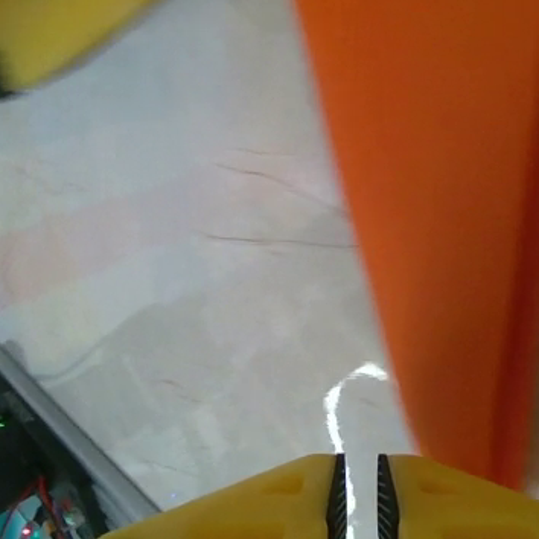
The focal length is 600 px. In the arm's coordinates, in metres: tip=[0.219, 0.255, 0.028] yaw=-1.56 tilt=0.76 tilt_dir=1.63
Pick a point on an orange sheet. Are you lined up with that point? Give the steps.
Orange sheet: at (436, 165)
Where the gripper would land if it went straight down: (436, 419)
Gap right in the picture: about -0.002 m
Gap up in the picture: about 0.047 m
Picture right, in the arm's axes = (cos(yaw), sin(yaw)) = (cos(-1.56), sin(-1.56)) = (0.011, -1.000)
Picture up, in the arm's axes = (-sin(yaw), cos(yaw)) = (1.000, 0.011)
Move = gap right * picture right + gap up * picture up = -0.002 * (0.011, -1.000) + 0.047 * (1.000, 0.011) = (0.047, 0.003) m
Goal = tip + move = (0.219, 0.255) + (0.047, 0.003) = (0.266, 0.258) m
Length of the move = sqrt(0.047^2 + 0.003^2) = 0.047 m
Lined up (within 0.02 m)? 0.047 >= 0.02, so no
